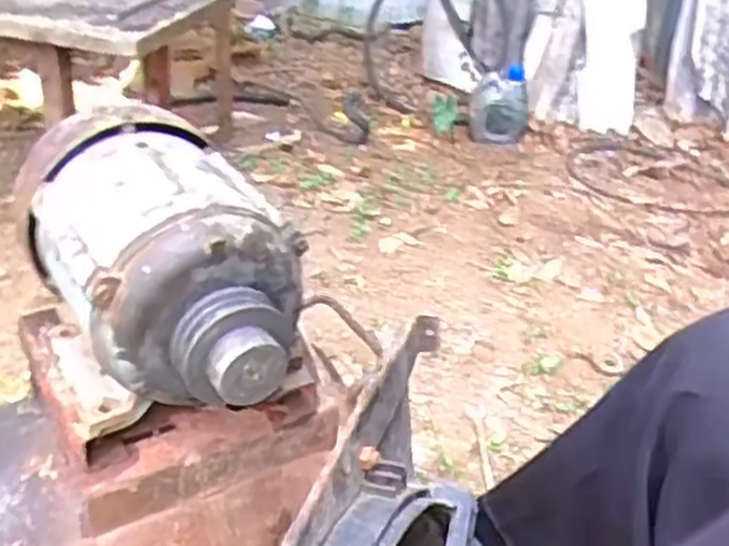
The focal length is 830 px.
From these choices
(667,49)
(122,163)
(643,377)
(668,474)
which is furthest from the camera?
(667,49)

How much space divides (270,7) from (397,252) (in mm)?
919

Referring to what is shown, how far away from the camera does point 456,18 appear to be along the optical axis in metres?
1.964

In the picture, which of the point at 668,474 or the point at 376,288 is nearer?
the point at 668,474

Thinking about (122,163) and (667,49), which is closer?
(122,163)

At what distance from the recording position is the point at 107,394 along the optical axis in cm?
59.8

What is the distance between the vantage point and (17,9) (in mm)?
1081

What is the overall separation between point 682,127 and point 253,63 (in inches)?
39.11

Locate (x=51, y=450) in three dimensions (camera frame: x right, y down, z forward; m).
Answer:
(-0.234, 0.133, 0.628)

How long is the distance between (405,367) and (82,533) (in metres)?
0.269

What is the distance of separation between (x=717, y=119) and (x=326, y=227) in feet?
3.197

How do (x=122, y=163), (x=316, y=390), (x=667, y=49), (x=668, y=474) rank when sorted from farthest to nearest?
1. (x=667, y=49)
2. (x=316, y=390)
3. (x=122, y=163)
4. (x=668, y=474)

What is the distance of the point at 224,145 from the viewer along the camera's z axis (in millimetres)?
1713

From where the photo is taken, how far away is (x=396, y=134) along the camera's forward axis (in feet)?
5.962

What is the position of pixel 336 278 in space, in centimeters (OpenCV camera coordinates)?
(-4.6, 0.9, 137.2)

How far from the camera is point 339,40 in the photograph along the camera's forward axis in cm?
205.4

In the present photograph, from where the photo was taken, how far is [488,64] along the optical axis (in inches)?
79.39

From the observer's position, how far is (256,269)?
0.550m

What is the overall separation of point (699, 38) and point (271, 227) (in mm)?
1517

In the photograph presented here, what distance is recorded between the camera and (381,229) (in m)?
1.488

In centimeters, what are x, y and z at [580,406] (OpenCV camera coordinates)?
(30.3, 18.7, 115.8)

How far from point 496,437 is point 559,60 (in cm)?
106.7

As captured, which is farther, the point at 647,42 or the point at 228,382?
the point at 647,42
